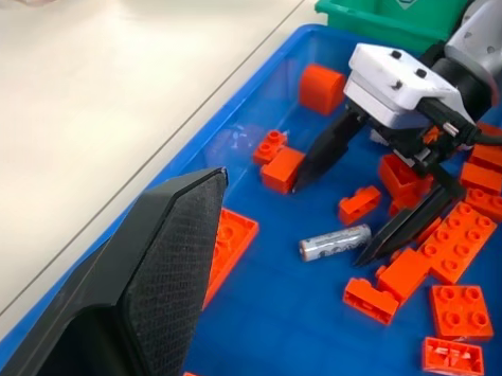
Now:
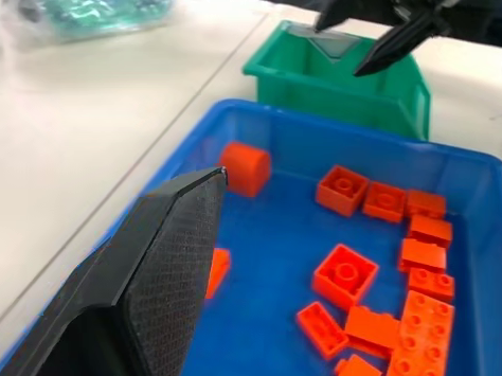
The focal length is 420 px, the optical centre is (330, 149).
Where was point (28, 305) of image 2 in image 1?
[136, 185]
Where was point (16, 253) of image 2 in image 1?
[125, 145]
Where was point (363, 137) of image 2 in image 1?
hidden
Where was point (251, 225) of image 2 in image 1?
hidden
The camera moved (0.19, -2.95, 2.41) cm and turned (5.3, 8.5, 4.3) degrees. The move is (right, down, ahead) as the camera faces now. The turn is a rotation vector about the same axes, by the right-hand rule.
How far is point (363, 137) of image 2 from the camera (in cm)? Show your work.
Same point in image 1: hidden, so can't triangulate
Estimated depth ≈ 32.6 cm
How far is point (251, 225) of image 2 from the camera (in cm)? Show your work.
Same point in image 1: hidden, so can't triangulate
Estimated depth ≈ 30.8 cm
